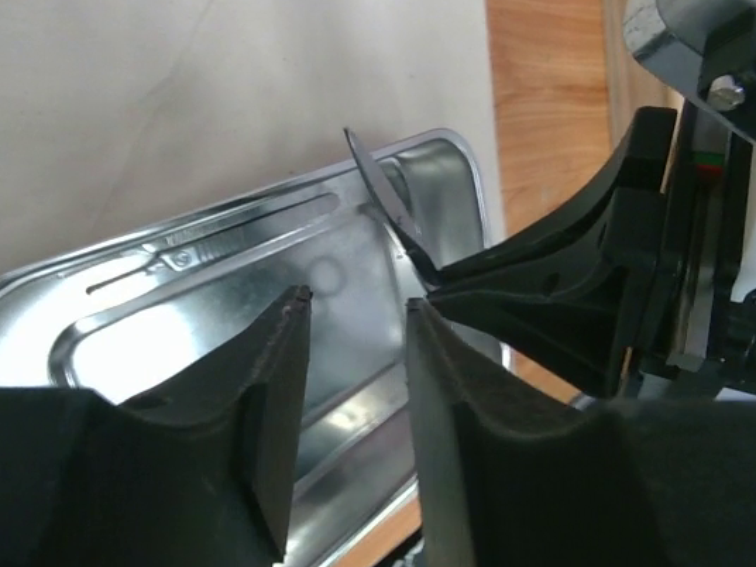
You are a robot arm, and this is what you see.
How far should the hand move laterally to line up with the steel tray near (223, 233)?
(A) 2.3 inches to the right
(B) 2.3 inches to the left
(B) 2.3 inches to the left
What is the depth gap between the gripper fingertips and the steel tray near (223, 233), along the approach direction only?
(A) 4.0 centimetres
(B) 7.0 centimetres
(B) 7.0 centimetres
